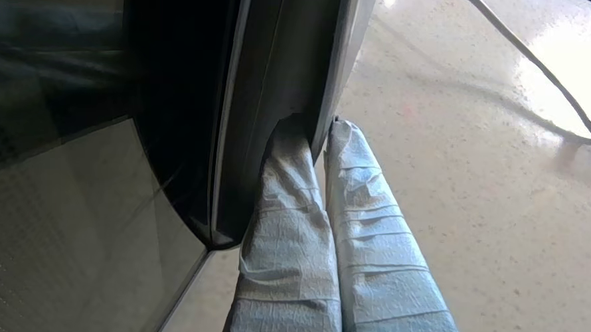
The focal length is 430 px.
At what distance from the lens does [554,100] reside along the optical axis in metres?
0.43

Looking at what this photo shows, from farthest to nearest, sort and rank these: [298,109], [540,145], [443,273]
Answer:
1. [540,145]
2. [443,273]
3. [298,109]

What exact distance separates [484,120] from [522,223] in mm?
99

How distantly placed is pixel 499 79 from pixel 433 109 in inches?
3.86

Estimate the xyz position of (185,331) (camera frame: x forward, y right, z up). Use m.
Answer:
(0.233, -0.060, -0.090)

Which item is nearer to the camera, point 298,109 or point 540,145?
point 298,109

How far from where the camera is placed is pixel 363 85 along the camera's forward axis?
371 mm

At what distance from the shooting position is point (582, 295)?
315mm

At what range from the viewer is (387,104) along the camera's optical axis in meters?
0.36

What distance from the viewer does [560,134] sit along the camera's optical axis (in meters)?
0.40

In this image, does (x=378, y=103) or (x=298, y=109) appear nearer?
(x=298, y=109)

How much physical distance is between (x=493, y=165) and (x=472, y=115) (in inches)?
2.02

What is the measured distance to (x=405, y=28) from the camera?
42.8 centimetres

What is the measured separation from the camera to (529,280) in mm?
310

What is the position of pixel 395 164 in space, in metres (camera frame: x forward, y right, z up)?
(0.333, 0.077, 0.002)

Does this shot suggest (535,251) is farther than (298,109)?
Yes

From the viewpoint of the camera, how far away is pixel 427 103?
0.38m

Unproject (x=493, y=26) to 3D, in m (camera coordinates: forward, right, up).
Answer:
(0.466, 0.215, 0.152)

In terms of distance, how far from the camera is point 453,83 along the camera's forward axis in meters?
0.40

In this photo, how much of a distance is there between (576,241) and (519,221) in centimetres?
4.9

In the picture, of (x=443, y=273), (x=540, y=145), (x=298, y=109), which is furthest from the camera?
(x=540, y=145)

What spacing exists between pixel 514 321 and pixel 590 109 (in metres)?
0.26

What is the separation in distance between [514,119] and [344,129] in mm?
332
